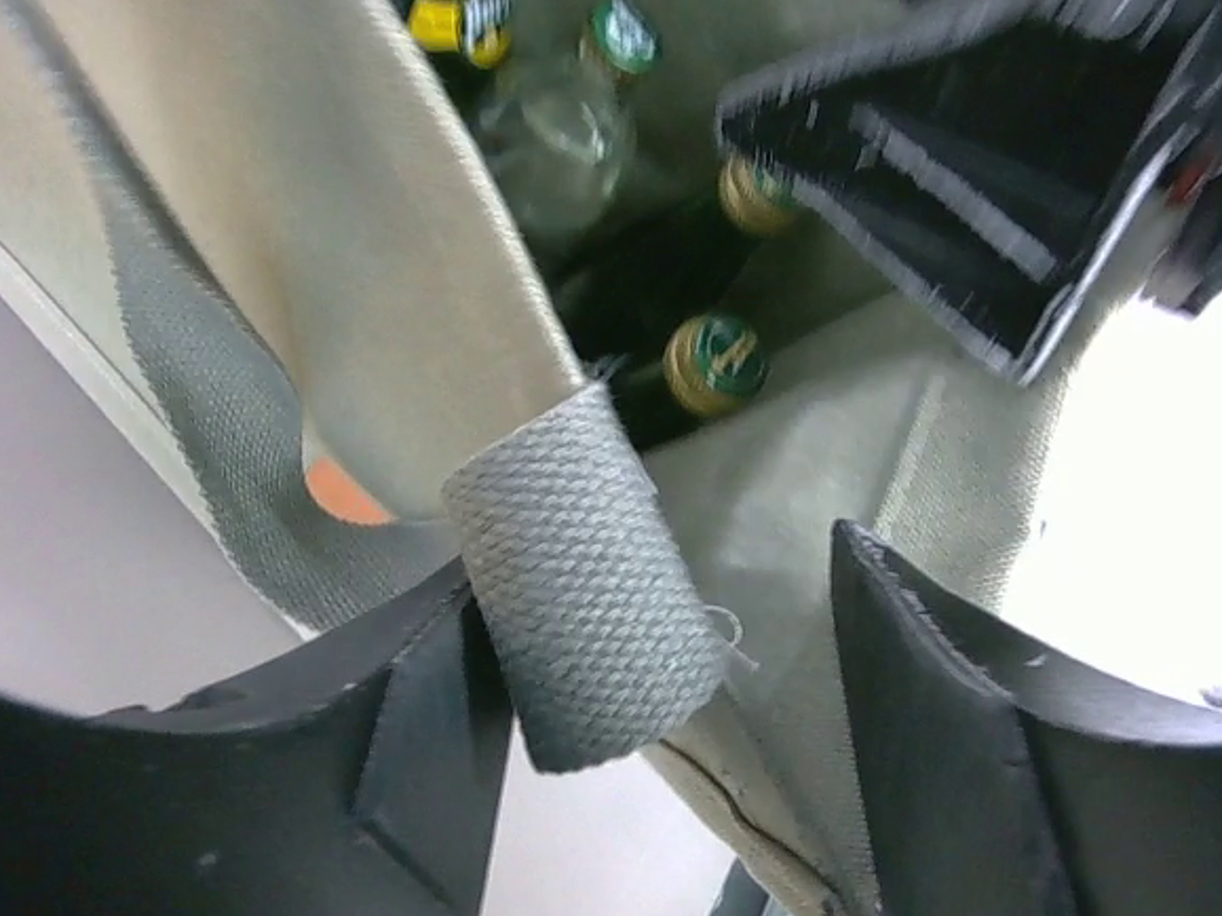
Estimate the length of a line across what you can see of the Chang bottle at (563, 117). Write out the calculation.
Actual size ≈ 5.2 cm
Edges: (508, 70), (621, 167)
Apparent size = sqrt((621 - 508)^2 + (167 - 70)^2) = 149 px
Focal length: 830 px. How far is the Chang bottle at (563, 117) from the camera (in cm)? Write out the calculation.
Distance = focal length * actual size / apparent size = 830 * 5.2 / 149 = 29.0 cm
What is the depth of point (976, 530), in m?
0.14
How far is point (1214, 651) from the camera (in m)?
0.59
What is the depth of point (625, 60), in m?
0.27
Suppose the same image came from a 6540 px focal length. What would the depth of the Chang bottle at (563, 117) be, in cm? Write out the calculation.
Distance = focal length * actual size / apparent size = 6540 * 5.2 / 149 = 228.2 cm
